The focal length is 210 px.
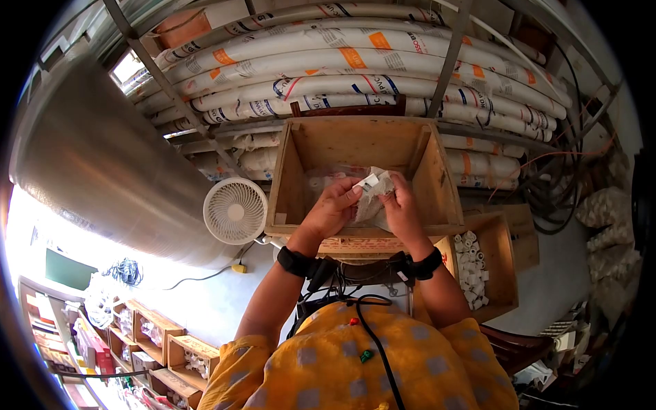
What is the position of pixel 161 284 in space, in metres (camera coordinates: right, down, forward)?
(-1.406, 0.677, 1.293)

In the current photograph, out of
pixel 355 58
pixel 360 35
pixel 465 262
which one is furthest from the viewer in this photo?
pixel 465 262

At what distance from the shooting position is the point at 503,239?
64.9 centimetres

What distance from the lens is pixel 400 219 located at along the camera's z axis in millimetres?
323

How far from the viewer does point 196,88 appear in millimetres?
630

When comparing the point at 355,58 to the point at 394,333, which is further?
the point at 355,58

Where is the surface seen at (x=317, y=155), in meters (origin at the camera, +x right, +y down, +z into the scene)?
(-0.034, -0.155, 0.654)

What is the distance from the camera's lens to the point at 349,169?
63.5 centimetres

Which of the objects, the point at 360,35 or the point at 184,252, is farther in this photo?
the point at 184,252

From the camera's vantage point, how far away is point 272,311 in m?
0.314

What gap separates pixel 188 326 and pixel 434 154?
1.783 metres

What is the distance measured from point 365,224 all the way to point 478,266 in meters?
0.751

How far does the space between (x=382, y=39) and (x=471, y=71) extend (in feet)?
1.125

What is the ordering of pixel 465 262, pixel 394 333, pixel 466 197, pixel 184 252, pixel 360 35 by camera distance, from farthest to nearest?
pixel 466 197 > pixel 184 252 > pixel 465 262 > pixel 360 35 > pixel 394 333

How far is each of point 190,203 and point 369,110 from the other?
0.878m

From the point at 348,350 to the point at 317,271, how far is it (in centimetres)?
15.5

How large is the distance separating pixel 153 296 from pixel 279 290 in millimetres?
1800

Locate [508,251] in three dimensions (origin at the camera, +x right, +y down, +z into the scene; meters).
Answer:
(0.724, 0.190, 0.607)

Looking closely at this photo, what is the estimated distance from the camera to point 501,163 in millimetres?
1066

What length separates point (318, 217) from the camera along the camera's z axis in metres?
0.346

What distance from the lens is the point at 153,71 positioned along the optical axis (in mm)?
430

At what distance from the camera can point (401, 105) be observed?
2.141 feet

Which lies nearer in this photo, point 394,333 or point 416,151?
point 394,333
